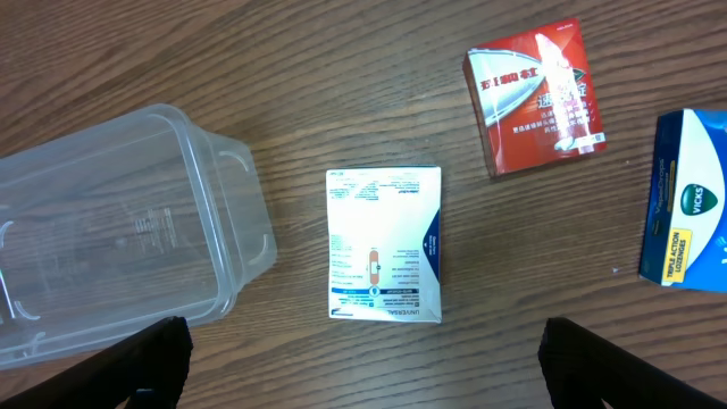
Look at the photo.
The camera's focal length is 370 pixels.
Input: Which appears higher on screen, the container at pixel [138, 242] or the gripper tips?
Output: The container at pixel [138, 242]
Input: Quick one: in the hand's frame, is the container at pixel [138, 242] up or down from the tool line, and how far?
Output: Down 10.2 centimeters
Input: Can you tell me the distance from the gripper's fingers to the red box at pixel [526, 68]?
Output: 21.9 centimeters
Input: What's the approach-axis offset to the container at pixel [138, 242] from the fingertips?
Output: 21.8 centimeters
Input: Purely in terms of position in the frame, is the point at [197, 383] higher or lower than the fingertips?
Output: Lower
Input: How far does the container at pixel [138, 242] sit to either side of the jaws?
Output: Left 20.6 centimeters
